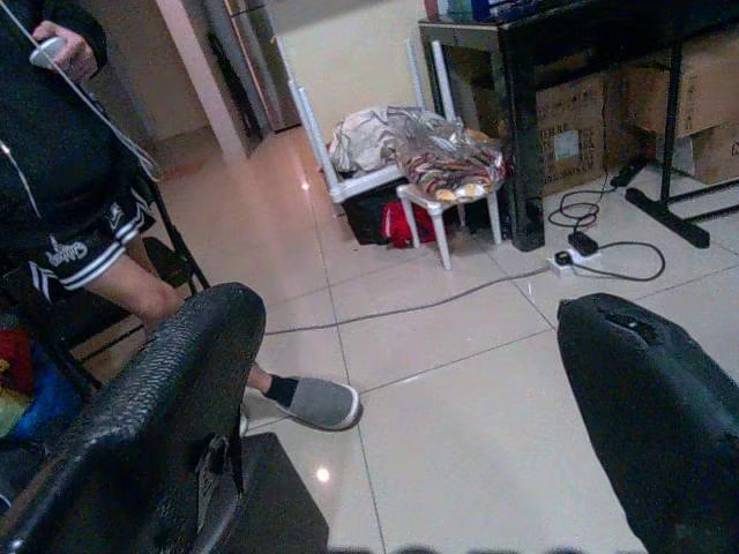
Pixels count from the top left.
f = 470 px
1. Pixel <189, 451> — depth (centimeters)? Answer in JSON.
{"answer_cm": 6.6}
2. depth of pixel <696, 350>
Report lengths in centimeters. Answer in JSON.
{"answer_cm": 7.2}
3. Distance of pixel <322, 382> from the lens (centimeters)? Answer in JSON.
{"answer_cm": 114.1}
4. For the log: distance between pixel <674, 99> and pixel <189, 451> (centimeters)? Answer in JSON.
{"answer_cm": 148.0}
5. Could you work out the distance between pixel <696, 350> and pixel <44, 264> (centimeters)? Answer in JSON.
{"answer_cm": 103.1}
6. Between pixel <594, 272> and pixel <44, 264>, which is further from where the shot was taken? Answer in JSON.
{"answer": "pixel <594, 272>"}
